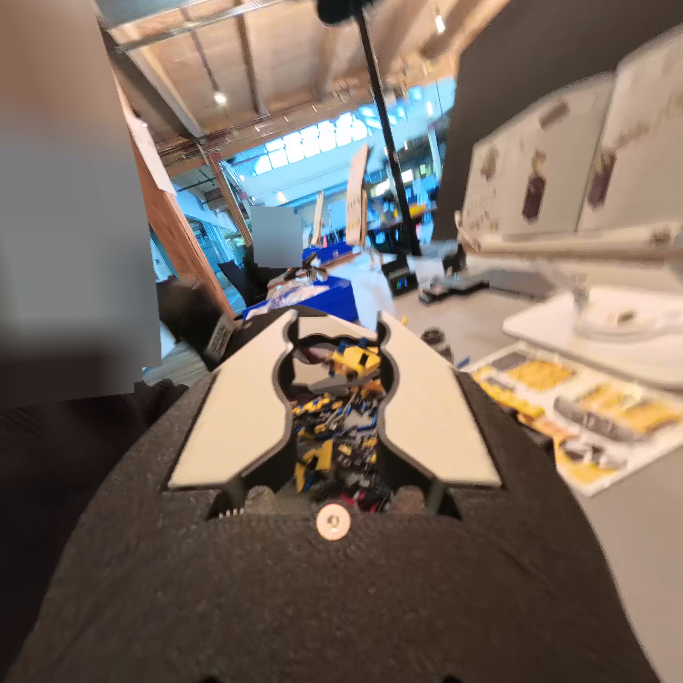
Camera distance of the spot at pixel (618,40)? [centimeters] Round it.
Its depth is about 23 centimeters.
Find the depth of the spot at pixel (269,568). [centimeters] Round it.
Close to 5 centimeters.
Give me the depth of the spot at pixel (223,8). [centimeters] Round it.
Somewhere near 319 centimeters.
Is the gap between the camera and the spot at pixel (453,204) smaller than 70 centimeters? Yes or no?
yes
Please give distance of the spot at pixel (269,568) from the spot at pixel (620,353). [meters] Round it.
Straight line: 0.41 meters.
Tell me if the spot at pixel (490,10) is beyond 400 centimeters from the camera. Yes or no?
yes
